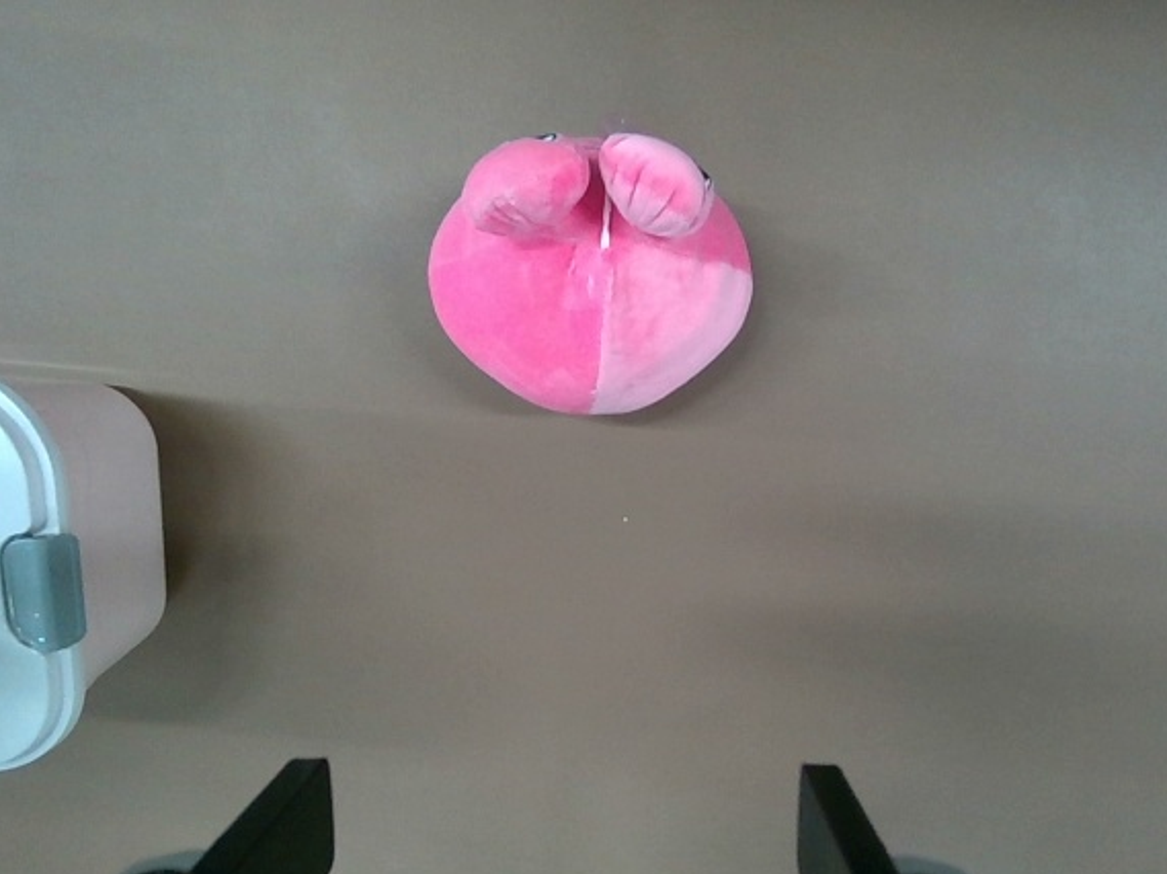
0.1 m wide hole, the plush at (591, 277) pass or not
Yes or no?
no
What's the range from the camera to the plush at (591, 277) (m)?
0.391 m
